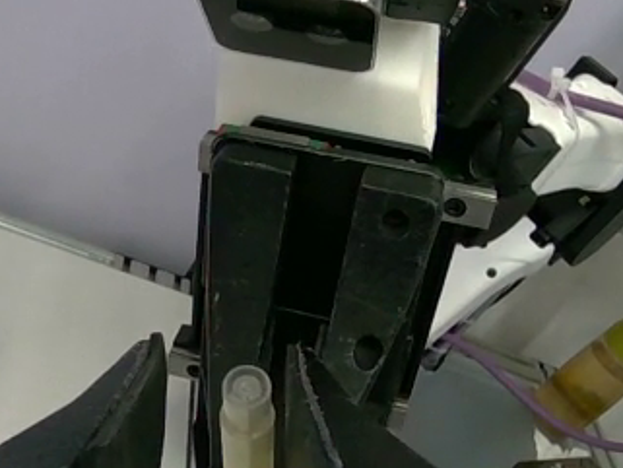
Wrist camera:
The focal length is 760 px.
(1) Which object, the spot at column 216, row 33 or the spot at column 503, row 204, has more distance to the camera?
Solution: spot at column 503, row 204
(2) Compared with the spot at column 505, row 94, is the spot at column 480, row 300 farther from the camera?
Solution: yep
(3) Let me know the depth of the spot at column 158, row 119. (in cm) Just the number.
Solution: 75.0
